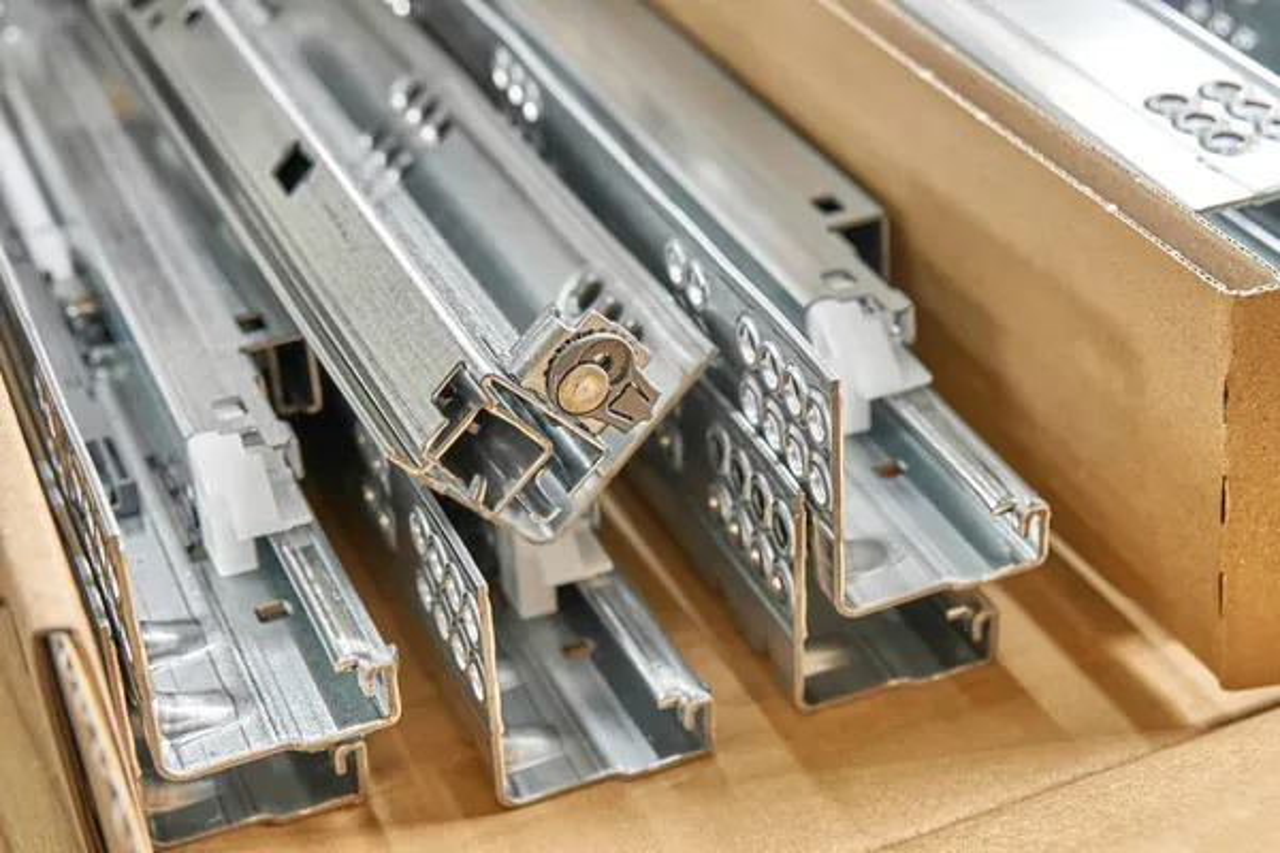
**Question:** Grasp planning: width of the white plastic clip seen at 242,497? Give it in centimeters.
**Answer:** Maybe 1.8cm.

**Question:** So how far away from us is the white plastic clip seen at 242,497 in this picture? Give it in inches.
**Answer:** About 22.4in.

